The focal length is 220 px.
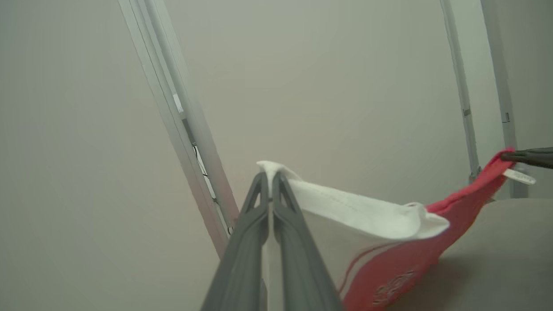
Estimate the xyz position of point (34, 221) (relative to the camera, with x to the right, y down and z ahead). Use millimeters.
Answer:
(-381, 104, 315)

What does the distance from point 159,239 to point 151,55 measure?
348 millimetres

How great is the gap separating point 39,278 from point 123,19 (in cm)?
46.2

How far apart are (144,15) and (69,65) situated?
15.8 cm

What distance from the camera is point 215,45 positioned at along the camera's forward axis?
47.1 centimetres

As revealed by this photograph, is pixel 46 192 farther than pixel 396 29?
No

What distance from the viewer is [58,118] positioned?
13.21 inches

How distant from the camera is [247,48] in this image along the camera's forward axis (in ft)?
1.647

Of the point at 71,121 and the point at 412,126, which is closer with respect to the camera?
the point at 71,121

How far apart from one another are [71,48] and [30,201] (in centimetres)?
25.8

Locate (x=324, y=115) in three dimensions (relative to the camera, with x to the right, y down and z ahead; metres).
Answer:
(0.129, -0.108, 0.591)

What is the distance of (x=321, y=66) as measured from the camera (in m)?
0.593

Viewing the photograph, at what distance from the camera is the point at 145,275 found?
386mm

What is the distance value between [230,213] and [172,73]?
311mm

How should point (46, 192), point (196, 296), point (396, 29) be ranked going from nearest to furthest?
point (46, 192)
point (196, 296)
point (396, 29)

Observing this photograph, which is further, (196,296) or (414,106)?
(414,106)

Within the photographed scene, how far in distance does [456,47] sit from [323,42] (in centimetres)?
56.0

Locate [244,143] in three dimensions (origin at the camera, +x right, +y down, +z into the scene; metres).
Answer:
(-0.072, -0.027, 0.491)

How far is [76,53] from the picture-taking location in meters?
0.352

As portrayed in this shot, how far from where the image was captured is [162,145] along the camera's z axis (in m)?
0.412

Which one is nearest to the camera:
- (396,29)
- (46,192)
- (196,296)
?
(46,192)

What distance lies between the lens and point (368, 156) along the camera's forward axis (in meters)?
0.659

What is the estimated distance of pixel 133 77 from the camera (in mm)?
390
